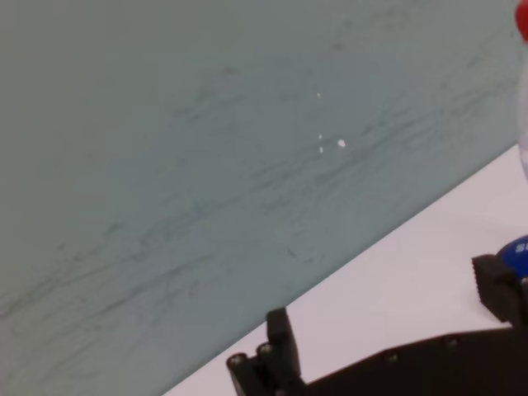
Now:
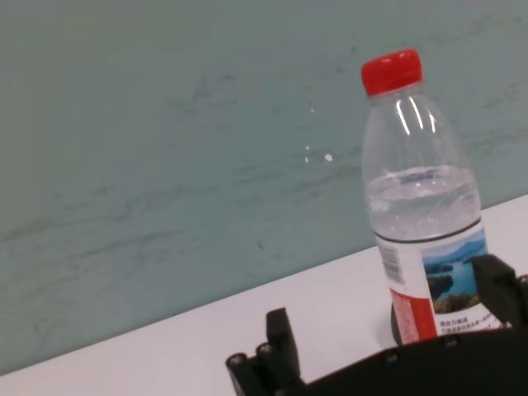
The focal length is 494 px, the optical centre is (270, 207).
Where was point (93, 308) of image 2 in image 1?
[125, 372]
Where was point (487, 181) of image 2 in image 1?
[480, 139]
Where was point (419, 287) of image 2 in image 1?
out of view
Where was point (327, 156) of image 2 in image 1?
[340, 142]
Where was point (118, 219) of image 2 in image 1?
[137, 260]
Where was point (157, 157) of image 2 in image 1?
[170, 177]
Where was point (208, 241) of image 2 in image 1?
[238, 260]
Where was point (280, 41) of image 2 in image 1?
[277, 24]
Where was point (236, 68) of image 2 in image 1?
[237, 60]
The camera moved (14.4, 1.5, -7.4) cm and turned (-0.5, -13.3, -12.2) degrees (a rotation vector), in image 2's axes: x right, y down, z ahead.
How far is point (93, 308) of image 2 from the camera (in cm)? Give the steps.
Same point in image 1: (125, 372)
Lens distortion: small
Corrected for the turn = (125, 372) rotated by (0.5, 13.3, 12.2) degrees = (214, 339)
Shift in x = 214 − 93 = 121 px
Pixels from centre = 214 − 270 = -56 px
Depth = (focal length × move right − pixels from centre × move ahead) / shift = (494 × 14.4 − (-56) × (-7.4)) / 121 = (7113.6 − 414.4) / 121 = 6699.2 / 121 = 55.4 cm
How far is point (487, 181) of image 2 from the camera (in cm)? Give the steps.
Same point in image 1: (480, 139)
Lens distortion: small
Corrected for the turn = (480, 139) rotated by (0.5, 13.3, 12.2) degrees = (645, 190)
Shift in x = 645 − 487 = 158 px
Pixels from centre = 645 − 270 = 375 px
Depth = (focal length × move right − pixels from centre × move ahead) / shift = (494 × 14.4 − 375 × (-7.4)) / 158 = (7113.6 − (-2775)) / 158 = 9888.6 / 158 = 62.6 cm
